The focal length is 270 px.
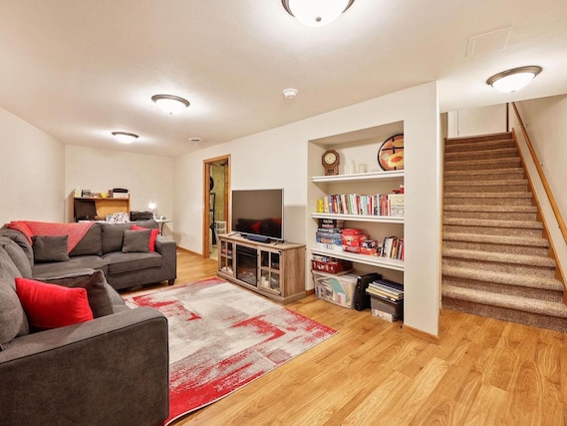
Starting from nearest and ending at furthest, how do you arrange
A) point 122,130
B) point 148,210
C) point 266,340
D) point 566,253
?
point 266,340, point 566,253, point 122,130, point 148,210

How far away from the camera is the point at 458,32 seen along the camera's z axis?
1.76 meters

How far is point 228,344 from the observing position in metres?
2.24

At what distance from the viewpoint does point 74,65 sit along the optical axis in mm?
2088

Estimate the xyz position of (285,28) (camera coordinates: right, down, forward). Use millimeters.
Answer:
(7, -1136, 1673)

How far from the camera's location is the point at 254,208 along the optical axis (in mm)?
3864

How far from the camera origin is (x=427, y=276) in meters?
2.52

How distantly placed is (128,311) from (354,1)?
79.7 inches

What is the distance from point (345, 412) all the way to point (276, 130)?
3.34m

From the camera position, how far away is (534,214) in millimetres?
3674

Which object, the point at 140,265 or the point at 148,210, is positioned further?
the point at 148,210

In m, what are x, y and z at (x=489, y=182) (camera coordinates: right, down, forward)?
(3.06, -0.46, 4.21)

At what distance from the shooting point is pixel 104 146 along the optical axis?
5235mm

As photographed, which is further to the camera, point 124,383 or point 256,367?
point 256,367

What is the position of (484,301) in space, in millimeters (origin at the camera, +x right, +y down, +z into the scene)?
(2144, 950, 3022)

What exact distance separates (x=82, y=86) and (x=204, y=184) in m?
3.12

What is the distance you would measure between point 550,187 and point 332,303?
289 cm

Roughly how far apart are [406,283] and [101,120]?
4217 millimetres

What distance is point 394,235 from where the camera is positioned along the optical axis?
3.19 m

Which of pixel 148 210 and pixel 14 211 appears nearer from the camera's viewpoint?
pixel 14 211

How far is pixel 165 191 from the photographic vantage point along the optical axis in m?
6.48

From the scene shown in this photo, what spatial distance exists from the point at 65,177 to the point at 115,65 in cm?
422

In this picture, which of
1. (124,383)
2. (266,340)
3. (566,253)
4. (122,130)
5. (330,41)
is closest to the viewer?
(124,383)
